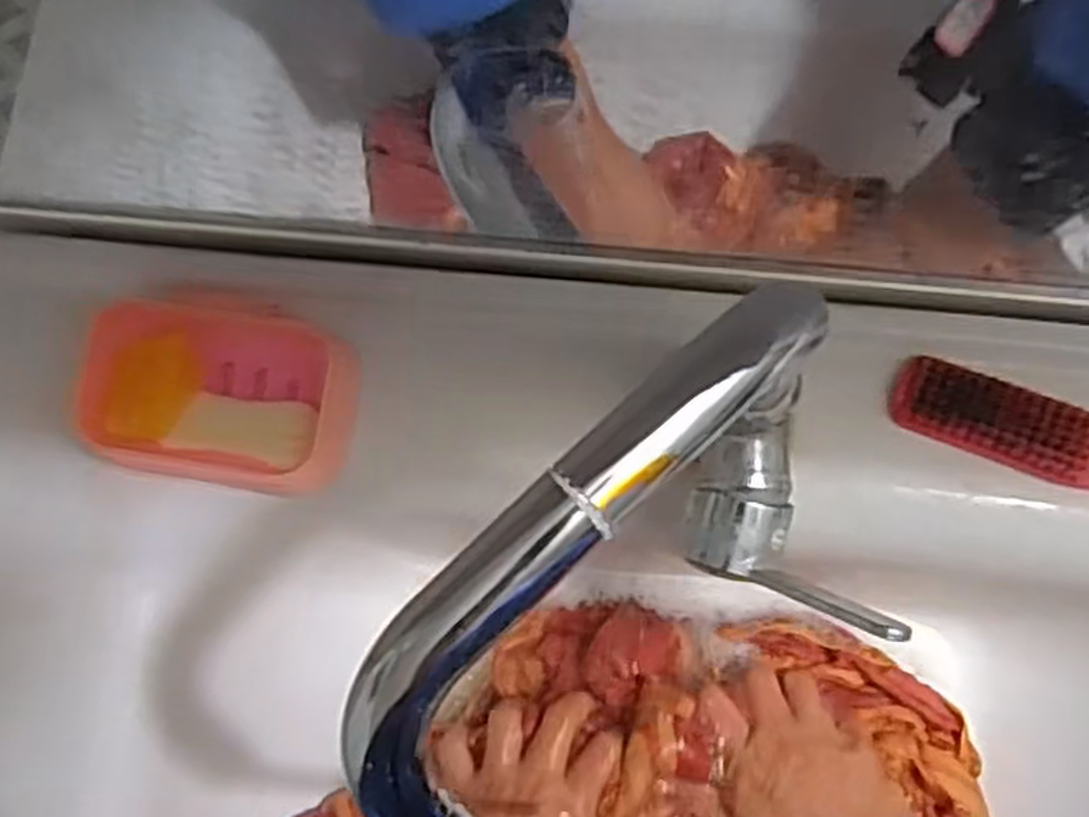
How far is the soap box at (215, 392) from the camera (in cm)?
45.8
